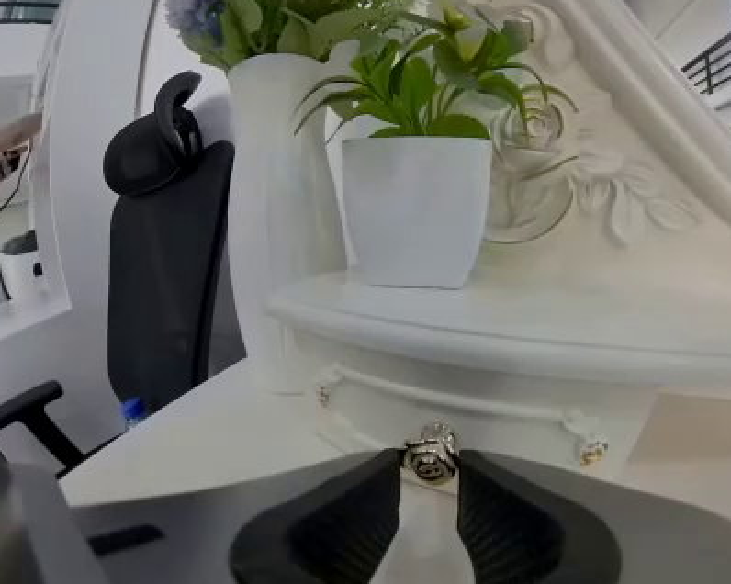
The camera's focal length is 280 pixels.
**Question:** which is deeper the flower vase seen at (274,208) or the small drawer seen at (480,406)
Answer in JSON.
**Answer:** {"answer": "flower vase"}

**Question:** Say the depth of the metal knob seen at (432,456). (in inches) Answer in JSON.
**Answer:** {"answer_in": 3.7}

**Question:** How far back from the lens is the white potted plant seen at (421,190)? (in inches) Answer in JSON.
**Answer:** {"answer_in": 4.4}

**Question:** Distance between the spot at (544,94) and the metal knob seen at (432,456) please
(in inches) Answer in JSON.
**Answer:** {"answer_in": 8.7}

